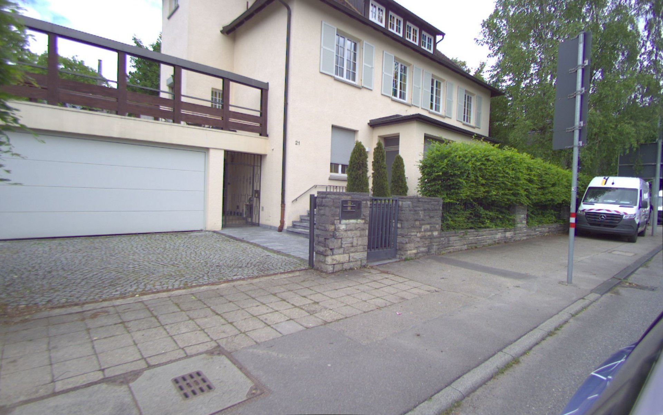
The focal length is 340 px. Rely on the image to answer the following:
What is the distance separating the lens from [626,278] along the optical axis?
23.0 feet

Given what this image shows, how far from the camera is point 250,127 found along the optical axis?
1170cm

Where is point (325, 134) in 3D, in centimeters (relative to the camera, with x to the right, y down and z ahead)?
(-7, -233, 1192)

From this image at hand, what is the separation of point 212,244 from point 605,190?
16.7 m

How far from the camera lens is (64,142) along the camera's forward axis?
27.9 feet

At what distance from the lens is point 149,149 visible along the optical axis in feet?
32.0

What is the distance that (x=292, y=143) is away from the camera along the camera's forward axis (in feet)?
36.4

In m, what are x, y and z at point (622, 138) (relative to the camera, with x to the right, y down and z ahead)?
(13.68, -2.91, 15.85)

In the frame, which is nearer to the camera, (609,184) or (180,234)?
(180,234)

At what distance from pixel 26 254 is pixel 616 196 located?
66.1 feet

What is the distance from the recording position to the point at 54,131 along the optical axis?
8.34 m

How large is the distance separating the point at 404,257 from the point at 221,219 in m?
7.72

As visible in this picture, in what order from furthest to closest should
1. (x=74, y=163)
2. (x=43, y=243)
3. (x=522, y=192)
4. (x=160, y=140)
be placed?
(x=522, y=192) → (x=160, y=140) → (x=74, y=163) → (x=43, y=243)

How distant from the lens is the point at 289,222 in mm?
11125

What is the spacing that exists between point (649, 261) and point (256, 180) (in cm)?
1193

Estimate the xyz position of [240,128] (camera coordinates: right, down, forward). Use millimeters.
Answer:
(-2882, -2412, 11398)

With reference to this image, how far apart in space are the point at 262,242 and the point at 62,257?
4.19 m

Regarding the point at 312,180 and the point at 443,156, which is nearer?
the point at 443,156

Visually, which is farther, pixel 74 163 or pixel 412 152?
pixel 412 152

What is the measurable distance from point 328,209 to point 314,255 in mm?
923

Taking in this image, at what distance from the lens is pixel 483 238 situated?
10.1 metres

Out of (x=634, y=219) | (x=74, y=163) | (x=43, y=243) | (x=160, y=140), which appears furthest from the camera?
(x=634, y=219)

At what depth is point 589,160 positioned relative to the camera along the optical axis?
52.9 ft
